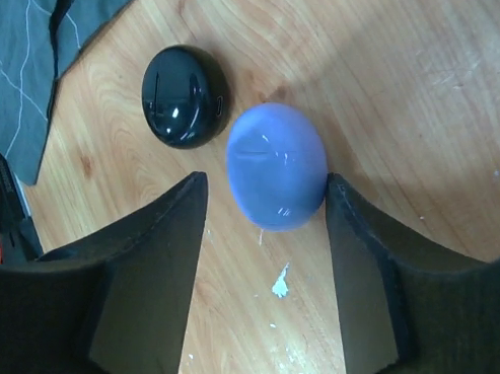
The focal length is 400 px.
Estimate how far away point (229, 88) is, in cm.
18.5
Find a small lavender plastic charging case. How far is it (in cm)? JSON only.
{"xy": [278, 170], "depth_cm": 13.7}
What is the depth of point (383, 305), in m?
0.065
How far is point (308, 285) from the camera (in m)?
0.165
